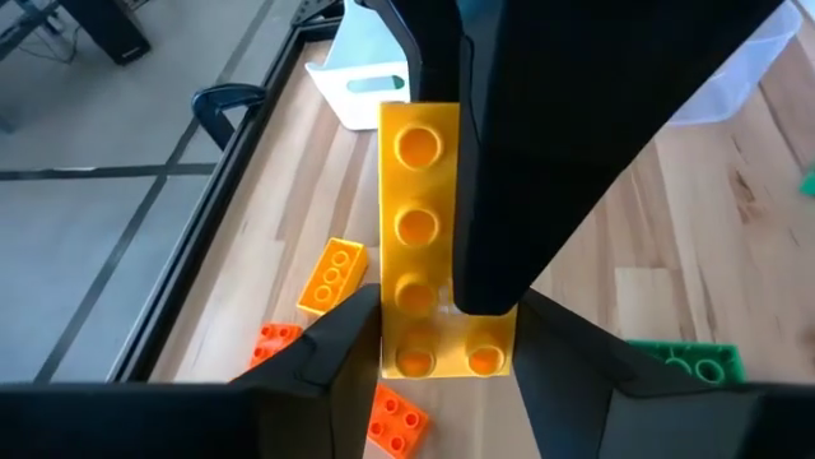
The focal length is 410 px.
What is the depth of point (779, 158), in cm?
31.3
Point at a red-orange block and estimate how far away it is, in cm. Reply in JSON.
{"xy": [400, 421], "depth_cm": 25.7}
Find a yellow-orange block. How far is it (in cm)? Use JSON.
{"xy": [338, 273], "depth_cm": 32.8}
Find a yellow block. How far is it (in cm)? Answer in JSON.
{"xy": [442, 343], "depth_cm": 9.8}
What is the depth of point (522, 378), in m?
0.095
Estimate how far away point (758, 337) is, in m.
0.253
